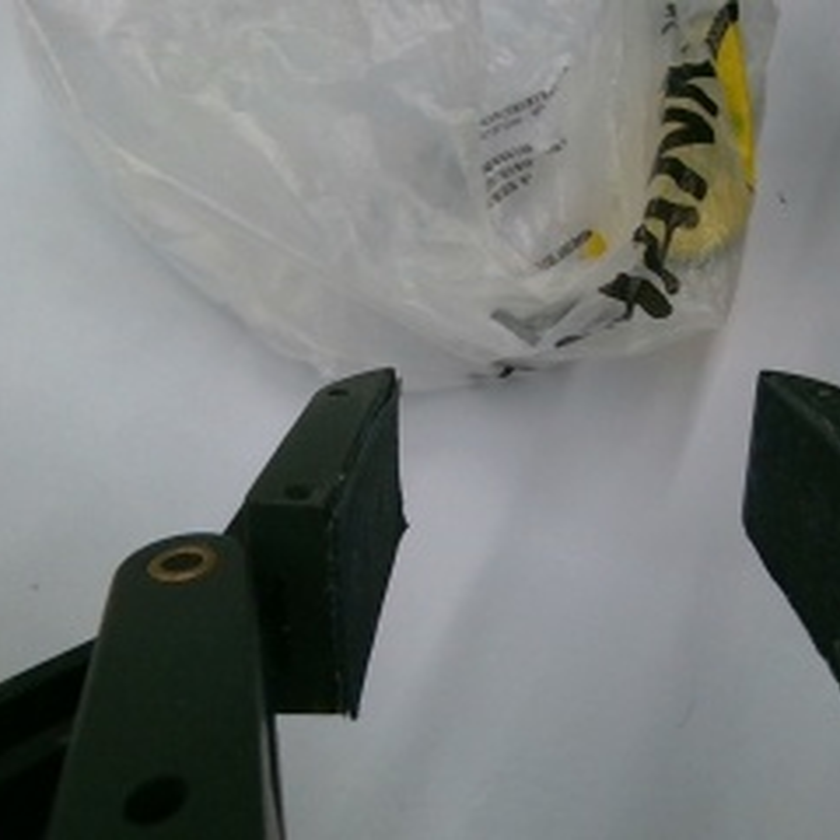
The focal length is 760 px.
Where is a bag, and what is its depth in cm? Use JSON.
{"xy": [435, 176], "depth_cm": 19.6}
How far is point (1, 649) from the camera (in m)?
0.166
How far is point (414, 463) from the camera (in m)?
0.204
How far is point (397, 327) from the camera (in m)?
0.197
